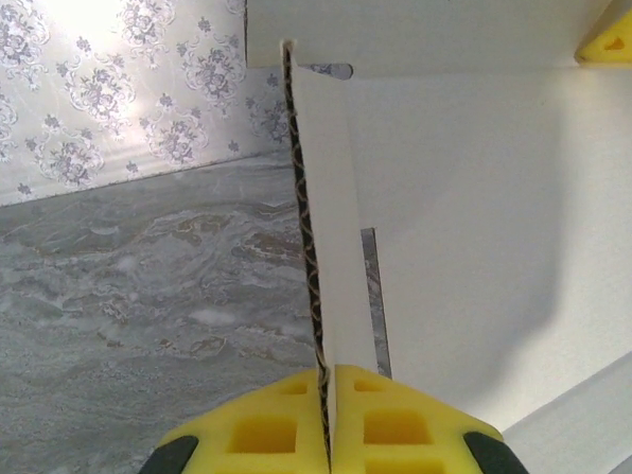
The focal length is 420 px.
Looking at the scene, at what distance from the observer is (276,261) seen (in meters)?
0.32

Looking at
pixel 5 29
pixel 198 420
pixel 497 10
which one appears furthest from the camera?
pixel 5 29

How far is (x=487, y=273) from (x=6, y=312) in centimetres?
33.7

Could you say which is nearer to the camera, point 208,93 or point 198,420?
point 198,420

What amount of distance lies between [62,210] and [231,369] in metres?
0.31

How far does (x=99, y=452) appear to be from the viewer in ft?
0.68

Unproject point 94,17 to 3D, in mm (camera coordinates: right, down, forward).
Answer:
(-208, -207, 389)

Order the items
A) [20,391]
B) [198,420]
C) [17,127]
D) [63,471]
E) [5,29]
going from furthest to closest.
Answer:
[17,127] → [5,29] → [20,391] → [63,471] → [198,420]

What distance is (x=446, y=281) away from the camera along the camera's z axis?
124 mm

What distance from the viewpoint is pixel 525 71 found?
0.13m

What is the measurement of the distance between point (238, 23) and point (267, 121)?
0.10 metres

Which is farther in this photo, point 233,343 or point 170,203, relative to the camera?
point 170,203

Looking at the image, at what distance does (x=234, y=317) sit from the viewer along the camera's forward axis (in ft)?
0.90

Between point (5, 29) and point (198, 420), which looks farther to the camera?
point (5, 29)

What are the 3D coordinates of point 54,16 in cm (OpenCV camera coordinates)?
(-24.2, -20.4, 38.2)

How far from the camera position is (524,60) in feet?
0.42

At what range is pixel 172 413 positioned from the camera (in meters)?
0.22

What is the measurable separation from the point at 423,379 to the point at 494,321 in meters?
0.03

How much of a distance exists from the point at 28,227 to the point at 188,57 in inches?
9.22

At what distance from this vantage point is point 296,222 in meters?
0.36

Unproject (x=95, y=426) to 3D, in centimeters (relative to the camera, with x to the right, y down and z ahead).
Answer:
(-11.7, 10.1, 22.1)

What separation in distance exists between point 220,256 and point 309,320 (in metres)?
0.11

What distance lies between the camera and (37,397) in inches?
9.50
